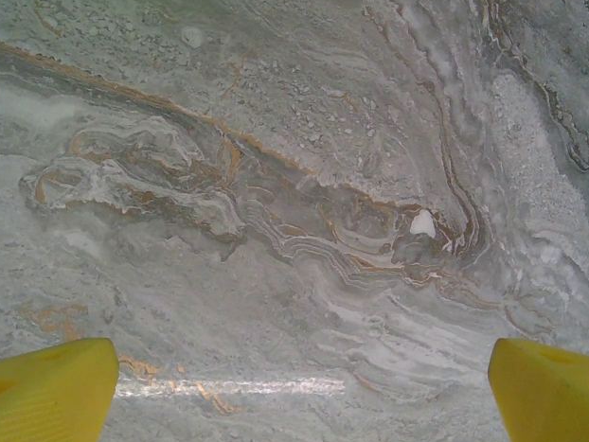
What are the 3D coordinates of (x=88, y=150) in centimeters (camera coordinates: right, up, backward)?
(-9.8, 3.3, -17.5)

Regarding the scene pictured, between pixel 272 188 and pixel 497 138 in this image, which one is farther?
pixel 497 138

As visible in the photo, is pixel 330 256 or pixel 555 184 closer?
pixel 330 256

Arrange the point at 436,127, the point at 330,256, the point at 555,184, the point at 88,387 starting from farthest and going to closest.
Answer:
the point at 555,184, the point at 436,127, the point at 330,256, the point at 88,387

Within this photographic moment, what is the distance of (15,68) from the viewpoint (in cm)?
16.3

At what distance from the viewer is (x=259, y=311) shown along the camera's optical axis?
0.213 m

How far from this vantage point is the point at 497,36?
0.851 feet

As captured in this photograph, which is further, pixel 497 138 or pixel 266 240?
pixel 497 138

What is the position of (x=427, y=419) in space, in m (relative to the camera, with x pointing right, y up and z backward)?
(0.096, -0.143, -0.265)

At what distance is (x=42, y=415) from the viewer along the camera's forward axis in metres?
0.070

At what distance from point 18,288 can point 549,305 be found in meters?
0.365

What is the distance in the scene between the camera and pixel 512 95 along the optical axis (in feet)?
0.883

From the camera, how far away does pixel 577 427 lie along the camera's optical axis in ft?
0.215

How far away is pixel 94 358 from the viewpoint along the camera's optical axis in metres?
0.086

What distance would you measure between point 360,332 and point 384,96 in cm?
15.0

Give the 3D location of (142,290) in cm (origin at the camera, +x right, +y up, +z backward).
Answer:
(-7.7, -3.5, -18.9)

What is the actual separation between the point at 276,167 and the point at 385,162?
0.238 feet

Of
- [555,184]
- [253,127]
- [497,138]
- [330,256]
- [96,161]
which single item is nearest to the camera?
[96,161]

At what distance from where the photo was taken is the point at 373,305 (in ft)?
0.787

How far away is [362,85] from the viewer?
22.4cm

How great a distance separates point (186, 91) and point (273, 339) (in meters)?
0.145

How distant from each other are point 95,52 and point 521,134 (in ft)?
0.930

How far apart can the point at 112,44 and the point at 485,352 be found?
0.314m
